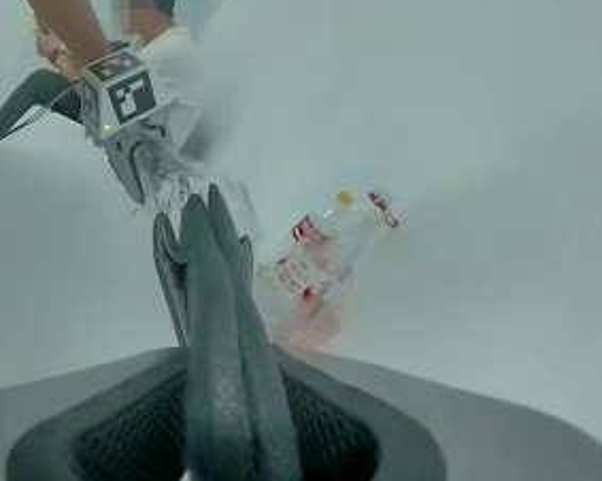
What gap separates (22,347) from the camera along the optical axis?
25.7 centimetres

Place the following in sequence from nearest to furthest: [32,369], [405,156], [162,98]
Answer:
[32,369] < [162,98] < [405,156]

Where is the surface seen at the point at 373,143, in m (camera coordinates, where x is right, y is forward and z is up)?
(0.144, 0.607, 0.183)

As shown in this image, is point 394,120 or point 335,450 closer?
point 335,450

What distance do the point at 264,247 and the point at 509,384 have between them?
1.786 ft

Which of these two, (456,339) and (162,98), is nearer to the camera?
(162,98)

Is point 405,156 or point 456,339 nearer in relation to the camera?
point 456,339

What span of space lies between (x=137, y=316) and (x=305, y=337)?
272 mm

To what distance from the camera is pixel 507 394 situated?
1.127 ft

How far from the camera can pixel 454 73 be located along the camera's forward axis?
0.508 meters

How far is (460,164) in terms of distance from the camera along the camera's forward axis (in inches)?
18.36

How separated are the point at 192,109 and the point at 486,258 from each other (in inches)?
39.04

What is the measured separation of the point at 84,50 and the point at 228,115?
882mm

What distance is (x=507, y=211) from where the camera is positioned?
402 millimetres

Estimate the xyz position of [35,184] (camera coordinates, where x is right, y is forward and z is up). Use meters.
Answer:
(-0.406, 0.384, 0.076)

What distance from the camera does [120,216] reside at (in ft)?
1.582

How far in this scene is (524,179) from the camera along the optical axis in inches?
15.50

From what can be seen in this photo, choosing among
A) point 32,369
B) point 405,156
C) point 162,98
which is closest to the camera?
point 32,369

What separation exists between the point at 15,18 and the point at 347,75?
1361mm

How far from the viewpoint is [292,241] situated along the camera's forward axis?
24.47 inches

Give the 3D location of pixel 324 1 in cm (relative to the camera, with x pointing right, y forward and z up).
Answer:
(10.1, 83.4, 72.7)

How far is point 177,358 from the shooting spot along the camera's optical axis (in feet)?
0.316

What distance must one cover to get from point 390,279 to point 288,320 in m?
0.190
